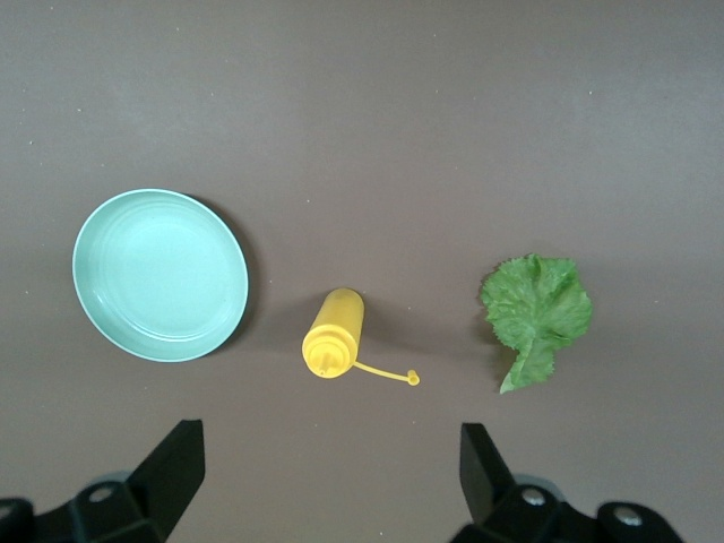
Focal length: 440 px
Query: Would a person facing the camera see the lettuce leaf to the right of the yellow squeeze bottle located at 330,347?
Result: no
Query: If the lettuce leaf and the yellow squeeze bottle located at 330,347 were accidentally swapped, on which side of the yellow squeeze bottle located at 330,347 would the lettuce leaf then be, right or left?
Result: left
